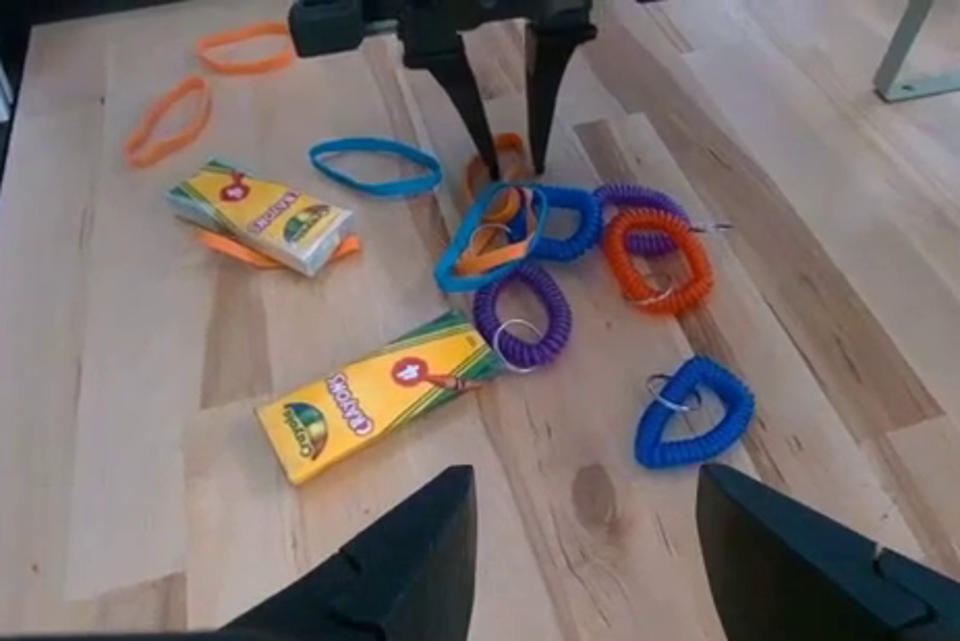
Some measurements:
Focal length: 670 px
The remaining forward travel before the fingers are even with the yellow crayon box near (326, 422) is 15 centimetres.
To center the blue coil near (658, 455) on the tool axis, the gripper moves 4 centimetres to the right and 7 centimetres down.
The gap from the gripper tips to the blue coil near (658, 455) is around 16 centimetres.
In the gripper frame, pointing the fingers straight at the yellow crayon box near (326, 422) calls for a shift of 10 centimetres to the left and 6 centimetres down.
